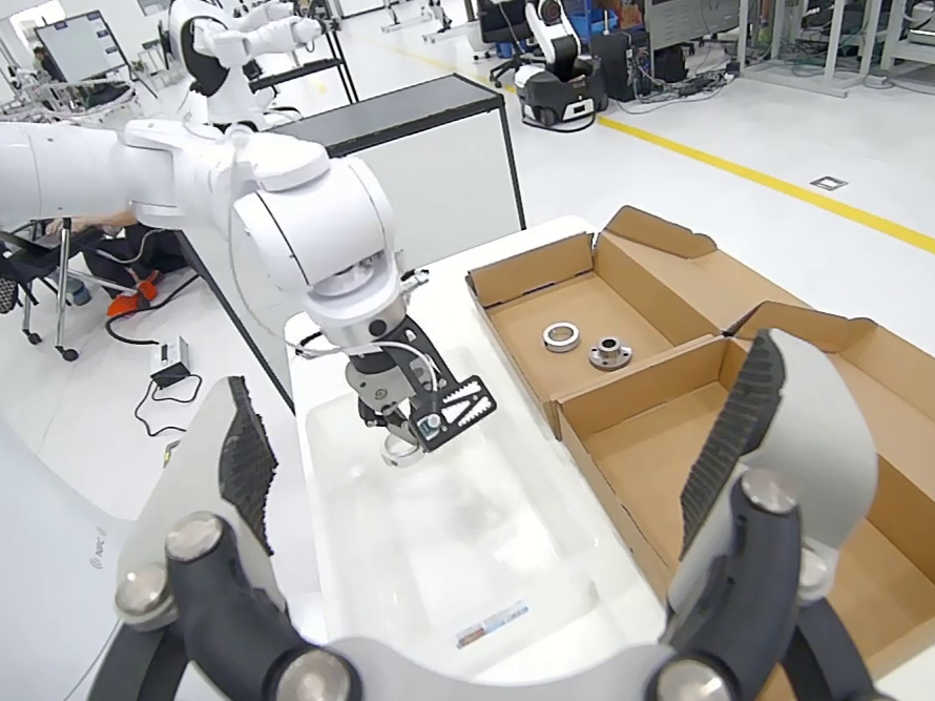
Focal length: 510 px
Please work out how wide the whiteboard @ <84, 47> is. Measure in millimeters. around 521mm
